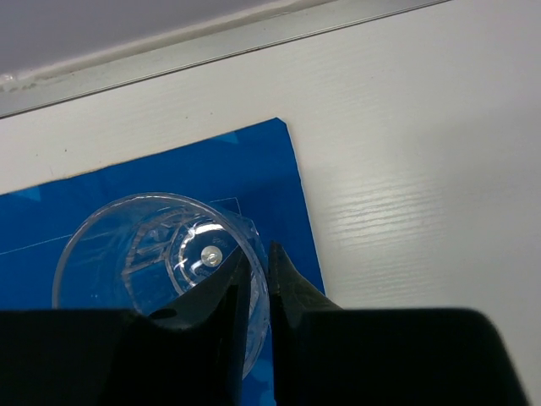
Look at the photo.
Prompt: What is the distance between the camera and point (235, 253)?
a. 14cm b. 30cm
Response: a. 14cm

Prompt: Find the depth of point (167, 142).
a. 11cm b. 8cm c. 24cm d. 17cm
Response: c. 24cm

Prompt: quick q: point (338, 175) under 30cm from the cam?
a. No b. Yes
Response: b. Yes

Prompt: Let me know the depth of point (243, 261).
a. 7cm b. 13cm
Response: b. 13cm

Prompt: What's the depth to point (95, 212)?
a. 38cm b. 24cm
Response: b. 24cm

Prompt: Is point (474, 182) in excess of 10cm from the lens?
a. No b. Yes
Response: b. Yes

